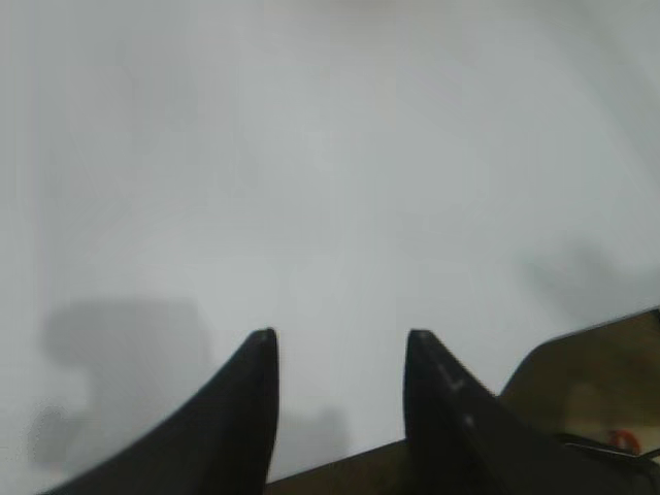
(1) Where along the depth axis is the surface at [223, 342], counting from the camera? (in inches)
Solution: 10.5 in
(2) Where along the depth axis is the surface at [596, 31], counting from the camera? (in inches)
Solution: 14.5 in
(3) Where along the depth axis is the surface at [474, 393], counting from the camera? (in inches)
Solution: 3.5 in
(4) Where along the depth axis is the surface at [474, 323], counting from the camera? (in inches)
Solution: 10.8 in
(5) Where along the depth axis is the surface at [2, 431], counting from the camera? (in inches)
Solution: 9.8 in
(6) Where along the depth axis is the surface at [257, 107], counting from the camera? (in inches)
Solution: 13.2 in
